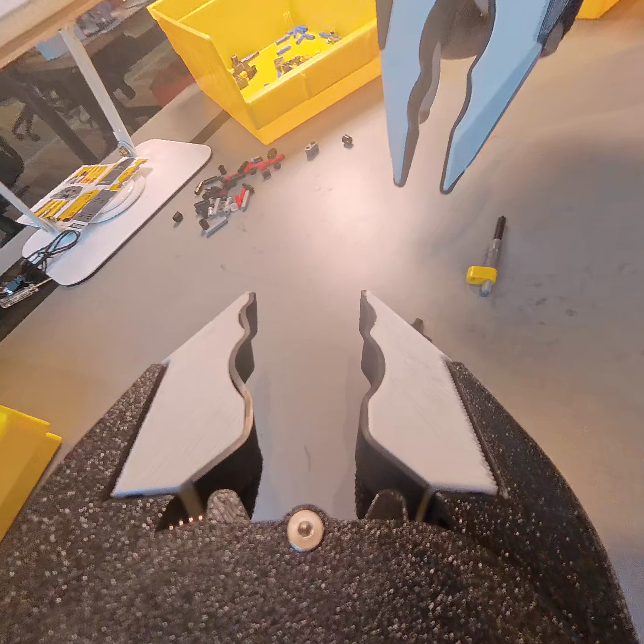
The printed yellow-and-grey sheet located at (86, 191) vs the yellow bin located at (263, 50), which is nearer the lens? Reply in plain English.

Looks like the printed yellow-and-grey sheet.

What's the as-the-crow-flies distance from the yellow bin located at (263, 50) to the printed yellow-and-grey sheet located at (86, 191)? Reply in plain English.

Around 347 mm.

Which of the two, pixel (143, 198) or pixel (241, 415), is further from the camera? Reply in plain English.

Pixel (143, 198) is deeper.

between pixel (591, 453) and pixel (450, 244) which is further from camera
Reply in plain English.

It's pixel (450, 244).

